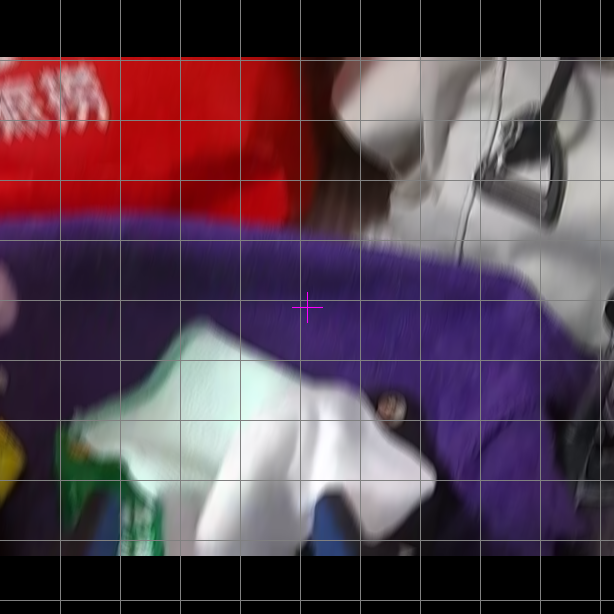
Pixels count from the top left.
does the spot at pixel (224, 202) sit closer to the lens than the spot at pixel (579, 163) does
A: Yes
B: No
B
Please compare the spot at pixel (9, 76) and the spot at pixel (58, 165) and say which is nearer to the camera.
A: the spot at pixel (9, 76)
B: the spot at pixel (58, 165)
A
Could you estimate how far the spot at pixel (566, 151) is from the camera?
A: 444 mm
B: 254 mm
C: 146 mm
C
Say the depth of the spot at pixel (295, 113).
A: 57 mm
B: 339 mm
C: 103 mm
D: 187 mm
D
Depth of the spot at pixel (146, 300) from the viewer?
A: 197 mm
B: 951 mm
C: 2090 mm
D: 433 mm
A
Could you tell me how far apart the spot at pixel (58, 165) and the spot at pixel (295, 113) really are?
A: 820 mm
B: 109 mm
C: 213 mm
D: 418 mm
B
